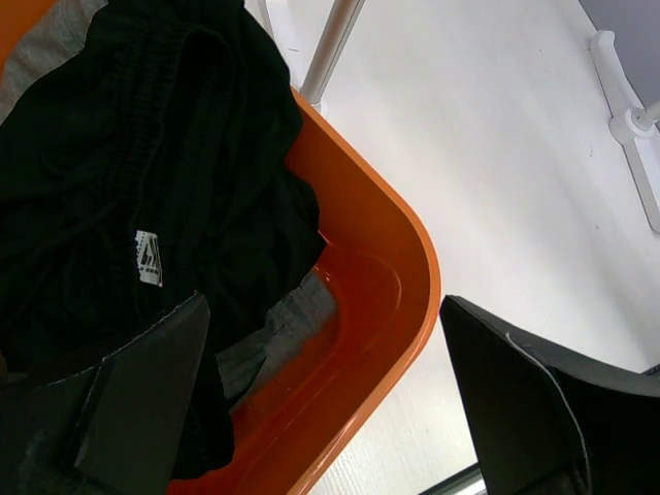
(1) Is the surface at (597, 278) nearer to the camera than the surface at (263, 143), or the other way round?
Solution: surface at (263, 143)
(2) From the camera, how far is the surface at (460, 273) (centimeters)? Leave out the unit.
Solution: 46.5
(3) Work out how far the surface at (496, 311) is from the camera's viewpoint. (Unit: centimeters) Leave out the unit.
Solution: 46.1
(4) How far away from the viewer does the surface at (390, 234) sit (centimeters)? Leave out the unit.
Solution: 29.3
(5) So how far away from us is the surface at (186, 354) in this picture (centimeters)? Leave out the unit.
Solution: 12.4
